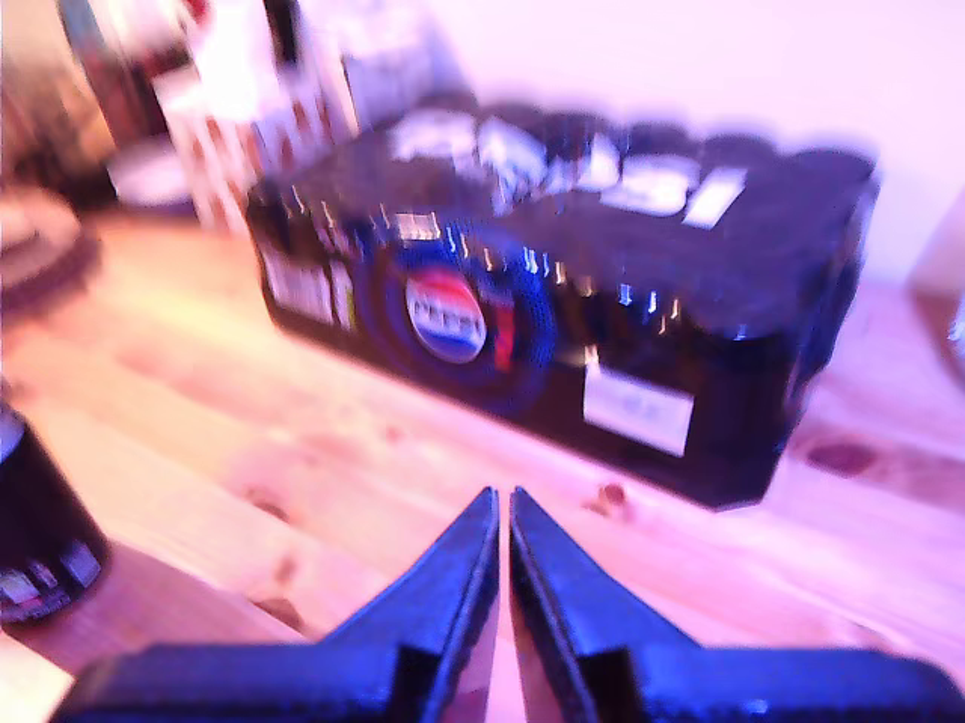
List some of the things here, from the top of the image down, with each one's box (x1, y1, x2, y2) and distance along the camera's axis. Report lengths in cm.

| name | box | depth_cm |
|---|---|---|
| white bottle | [188, 0, 280, 119] | 60.4 |
| white patterned box | [155, 71, 332, 235] | 62.2 |
| black pepsi can pack | [247, 95, 879, 508] | 34.5 |
| black can | [0, 404, 109, 625] | 34.3 |

